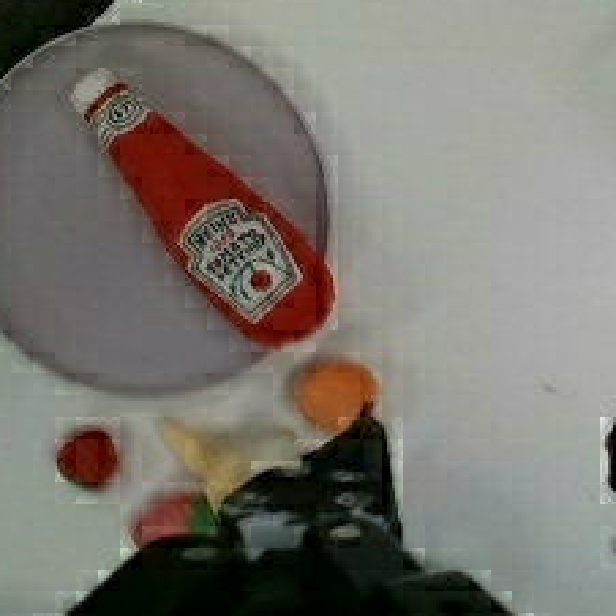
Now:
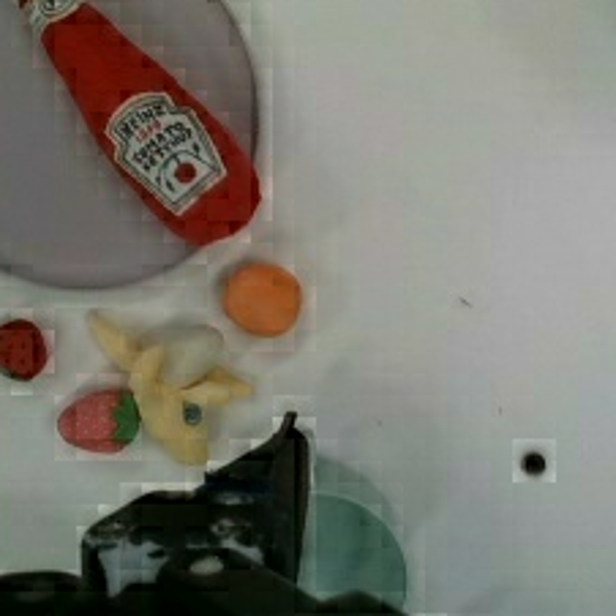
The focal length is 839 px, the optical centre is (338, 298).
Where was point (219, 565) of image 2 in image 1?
on the gripper
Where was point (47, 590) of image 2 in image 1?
on the gripper
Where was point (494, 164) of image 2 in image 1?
[387, 44]
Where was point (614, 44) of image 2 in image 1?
out of view
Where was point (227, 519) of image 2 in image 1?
on the gripper
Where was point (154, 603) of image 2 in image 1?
on the gripper
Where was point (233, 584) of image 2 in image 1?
on the gripper
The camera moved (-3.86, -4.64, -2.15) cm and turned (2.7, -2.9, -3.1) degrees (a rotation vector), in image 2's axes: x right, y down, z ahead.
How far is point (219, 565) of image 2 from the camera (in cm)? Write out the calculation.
In image 1: it moves with the camera, so can't triangulate
Estimated depth ≈ 9.9 cm
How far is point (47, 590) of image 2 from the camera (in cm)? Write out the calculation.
In image 1: it moves with the camera, so can't triangulate
Estimated depth ≈ 9.3 cm
